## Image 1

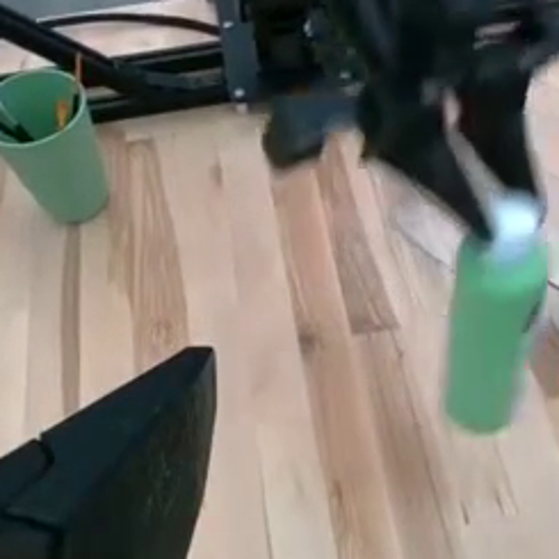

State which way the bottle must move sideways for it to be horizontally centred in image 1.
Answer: left
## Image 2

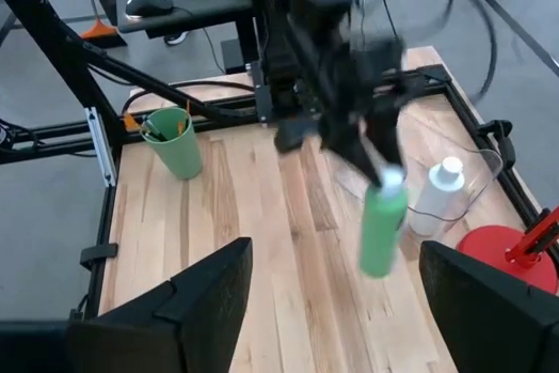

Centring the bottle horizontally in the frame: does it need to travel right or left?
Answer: left
